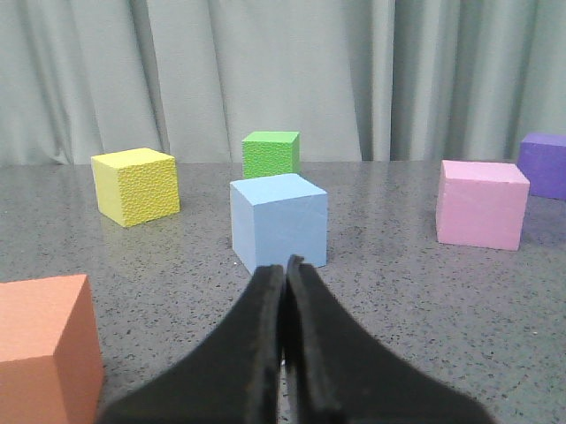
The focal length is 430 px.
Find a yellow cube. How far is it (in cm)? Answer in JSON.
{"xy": [137, 185], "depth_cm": 41.6}
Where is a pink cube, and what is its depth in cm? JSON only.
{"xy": [482, 203], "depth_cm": 35.7}
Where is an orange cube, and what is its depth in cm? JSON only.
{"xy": [44, 345], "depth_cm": 16.1}
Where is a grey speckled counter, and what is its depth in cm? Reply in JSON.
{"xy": [389, 301], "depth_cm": 29.4}
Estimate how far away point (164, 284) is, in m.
0.319
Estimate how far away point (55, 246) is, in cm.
38.3
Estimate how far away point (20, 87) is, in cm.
61.9
